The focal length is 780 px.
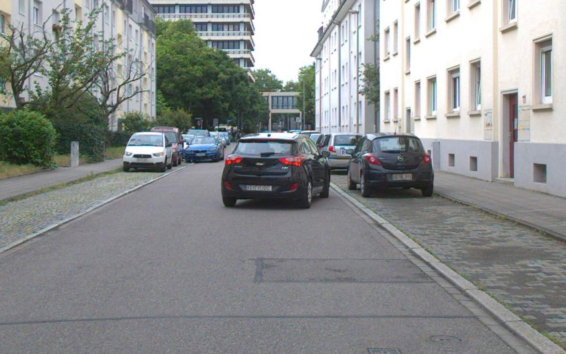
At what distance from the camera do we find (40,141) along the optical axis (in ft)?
90.5

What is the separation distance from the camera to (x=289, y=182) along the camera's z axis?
1482 centimetres

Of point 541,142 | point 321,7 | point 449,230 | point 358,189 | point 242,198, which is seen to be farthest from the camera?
point 321,7

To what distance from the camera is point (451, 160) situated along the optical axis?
2602 centimetres

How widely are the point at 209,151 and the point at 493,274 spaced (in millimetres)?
33437

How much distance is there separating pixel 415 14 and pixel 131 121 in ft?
112

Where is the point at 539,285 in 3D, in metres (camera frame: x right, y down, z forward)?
(2.56, 1.02, 7.88)

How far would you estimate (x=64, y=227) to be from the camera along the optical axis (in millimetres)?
13425

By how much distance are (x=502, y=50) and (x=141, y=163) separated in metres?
15.4

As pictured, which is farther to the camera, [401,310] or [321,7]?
[321,7]

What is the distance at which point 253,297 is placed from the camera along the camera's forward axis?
24.0 ft

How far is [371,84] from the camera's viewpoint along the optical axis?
46.6 metres

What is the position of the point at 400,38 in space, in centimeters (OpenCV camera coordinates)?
(550, -616, 3627)

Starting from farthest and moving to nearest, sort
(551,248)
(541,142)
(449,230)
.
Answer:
(541,142) → (449,230) → (551,248)

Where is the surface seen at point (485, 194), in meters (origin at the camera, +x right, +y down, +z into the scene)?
(4.50, 0.37, 17.48)

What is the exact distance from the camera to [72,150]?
31412 millimetres

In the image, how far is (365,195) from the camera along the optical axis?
61.1 feet

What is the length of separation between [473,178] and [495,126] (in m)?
1.74

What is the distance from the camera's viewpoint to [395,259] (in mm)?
9406

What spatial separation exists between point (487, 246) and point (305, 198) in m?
5.29

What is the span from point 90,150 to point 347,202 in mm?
21372

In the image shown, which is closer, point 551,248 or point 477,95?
point 551,248

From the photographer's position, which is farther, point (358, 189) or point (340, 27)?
point (340, 27)
